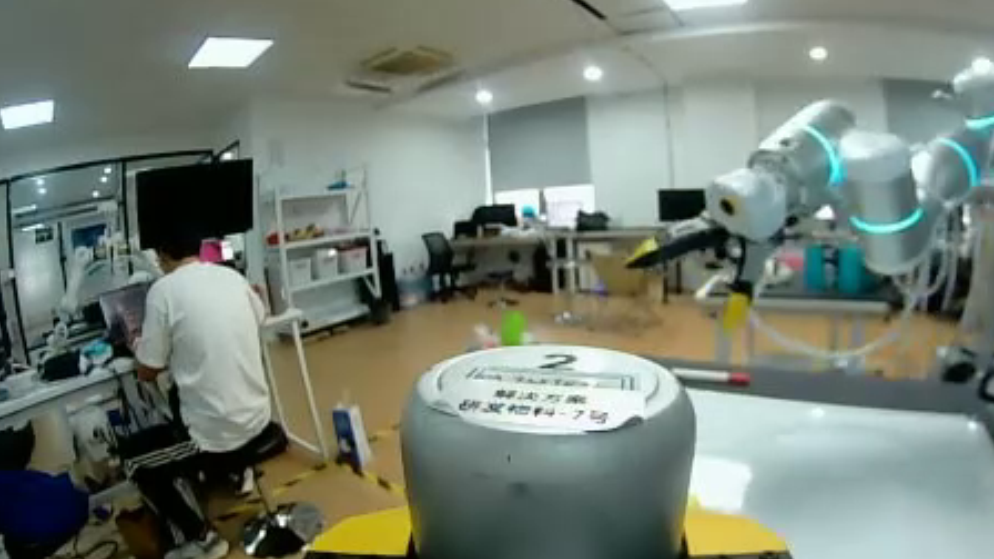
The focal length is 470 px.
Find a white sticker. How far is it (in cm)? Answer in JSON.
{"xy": [533, 398], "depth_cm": 7.4}
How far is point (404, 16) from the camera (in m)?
2.862
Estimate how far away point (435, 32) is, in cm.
326.9
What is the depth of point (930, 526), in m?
0.324
